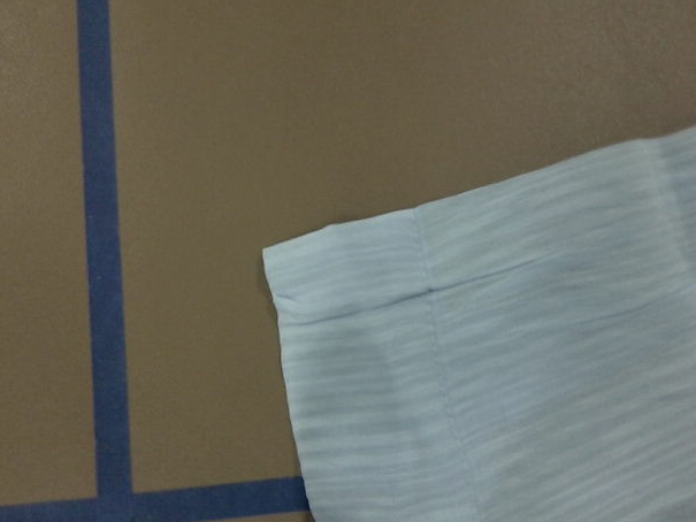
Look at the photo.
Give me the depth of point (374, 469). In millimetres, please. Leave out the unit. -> 157
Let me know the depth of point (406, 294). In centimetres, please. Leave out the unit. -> 16.5
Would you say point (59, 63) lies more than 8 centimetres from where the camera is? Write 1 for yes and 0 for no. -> 1
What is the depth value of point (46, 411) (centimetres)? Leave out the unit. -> 15.8
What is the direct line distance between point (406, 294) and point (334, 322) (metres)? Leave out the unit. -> 0.024
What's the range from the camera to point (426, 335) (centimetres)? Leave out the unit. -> 16.3
